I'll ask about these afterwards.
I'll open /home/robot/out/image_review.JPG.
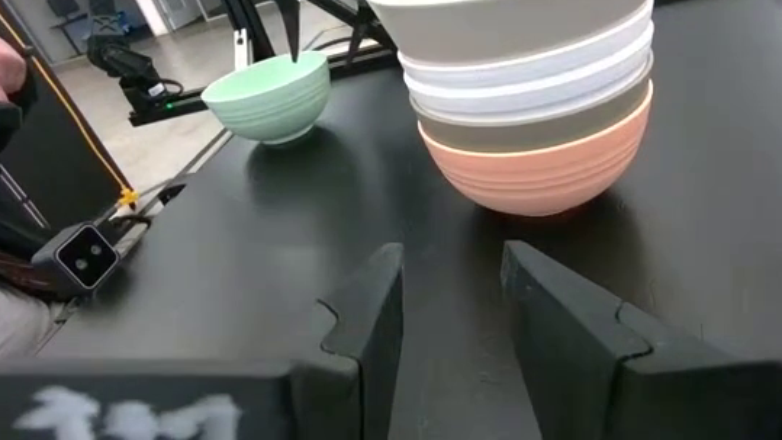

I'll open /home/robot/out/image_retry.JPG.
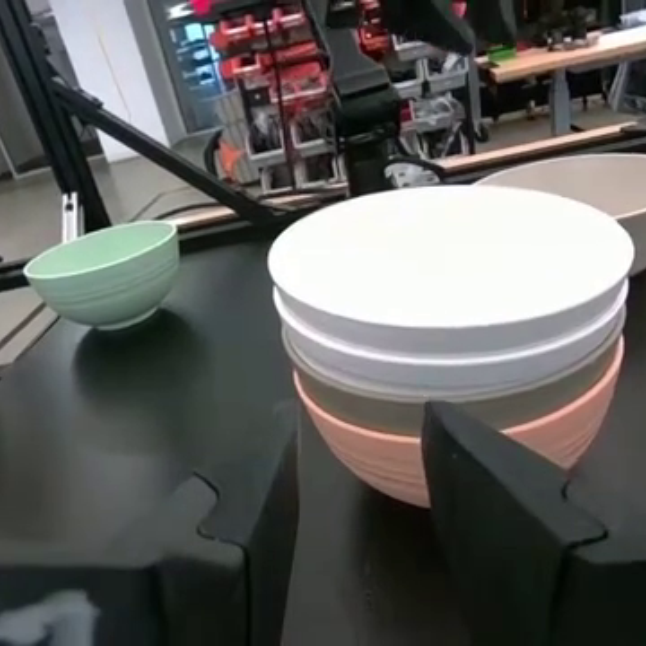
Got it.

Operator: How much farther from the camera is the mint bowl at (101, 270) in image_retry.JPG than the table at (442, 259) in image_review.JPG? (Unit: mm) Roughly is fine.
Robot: 189 mm
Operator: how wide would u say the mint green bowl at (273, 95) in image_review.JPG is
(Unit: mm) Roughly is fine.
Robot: 129 mm
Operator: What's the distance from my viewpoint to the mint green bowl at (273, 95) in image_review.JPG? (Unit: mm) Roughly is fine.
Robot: 488 mm
